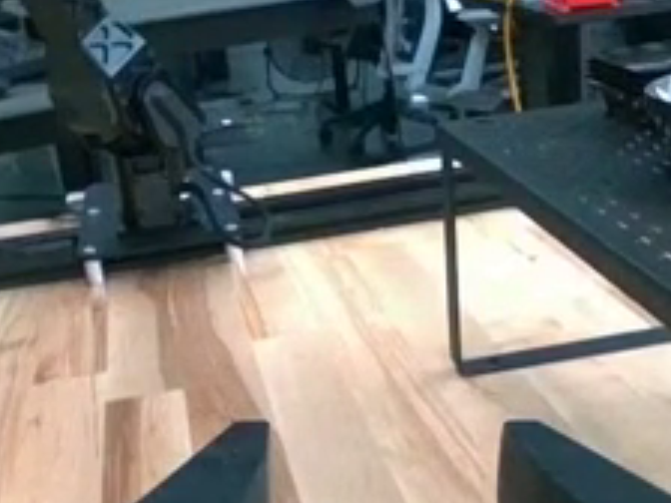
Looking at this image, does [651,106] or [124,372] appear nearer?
[651,106]

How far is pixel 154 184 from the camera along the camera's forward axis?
742 mm

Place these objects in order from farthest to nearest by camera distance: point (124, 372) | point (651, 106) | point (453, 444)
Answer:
point (124, 372), point (453, 444), point (651, 106)

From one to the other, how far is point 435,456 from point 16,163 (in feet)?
2.941

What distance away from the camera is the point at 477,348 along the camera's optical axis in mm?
557

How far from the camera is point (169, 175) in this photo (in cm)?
74.1

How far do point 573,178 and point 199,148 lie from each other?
0.428m

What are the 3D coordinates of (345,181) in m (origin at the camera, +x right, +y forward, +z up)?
(0.009, 0.855, 0.060)

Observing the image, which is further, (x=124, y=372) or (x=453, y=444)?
(x=124, y=372)

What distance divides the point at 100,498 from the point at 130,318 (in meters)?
0.221

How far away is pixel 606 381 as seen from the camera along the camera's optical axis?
0.503 meters

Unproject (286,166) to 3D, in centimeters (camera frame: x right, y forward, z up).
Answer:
(-13.5, 264.0, 22.7)

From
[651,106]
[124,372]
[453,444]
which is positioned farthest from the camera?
[124,372]

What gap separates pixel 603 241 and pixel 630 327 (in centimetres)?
27.4

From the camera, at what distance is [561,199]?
0.353 meters

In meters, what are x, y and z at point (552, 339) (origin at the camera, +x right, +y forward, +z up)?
(0.124, 0.556, -0.051)

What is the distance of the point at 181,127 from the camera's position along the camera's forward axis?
0.728m

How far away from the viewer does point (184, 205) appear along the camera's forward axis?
0.764 metres

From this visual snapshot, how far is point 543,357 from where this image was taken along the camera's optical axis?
537 millimetres

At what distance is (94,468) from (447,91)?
114.23 inches

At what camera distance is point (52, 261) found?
2.427 feet

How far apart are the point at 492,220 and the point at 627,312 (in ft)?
0.685
